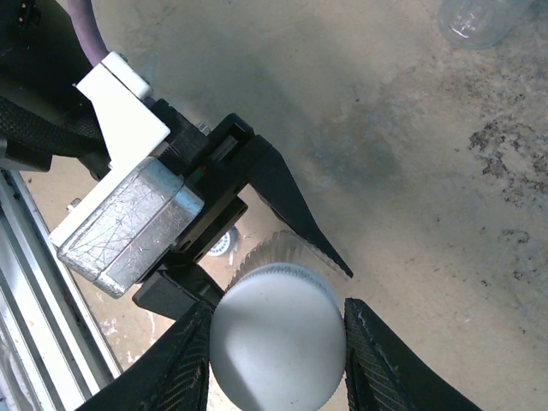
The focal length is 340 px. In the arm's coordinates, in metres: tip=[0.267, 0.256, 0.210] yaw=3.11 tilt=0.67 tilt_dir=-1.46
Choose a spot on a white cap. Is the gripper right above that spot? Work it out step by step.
White cap: pixel (278, 353)
Spot straight below the gripper: (279, 317)
Offset right in the image ≈ 0.000 m
Offset up in the image ≈ -0.008 m
Image right, in the arm's axes = (cos(yaw), sin(yaw)) = (cos(3.11), sin(3.11)) = (-1.000, 0.032)
Image up, in the arm's axes = (-sin(yaw), cos(yaw)) = (-0.032, -1.000)
Move = offset right * image right + offset up * image up = 0.000 * (-1.000, 0.032) + (-0.008) * (-0.032, -1.000) = (0.000, 0.008) m
Target = tip + move = (0.267, 0.256) + (0.000, 0.008) = (0.267, 0.264) m
Length of the move = sqrt(0.000^2 + 0.008^2) = 0.008 m
Lined up (within 0.02 m)? 0.008 < 0.02, so yes
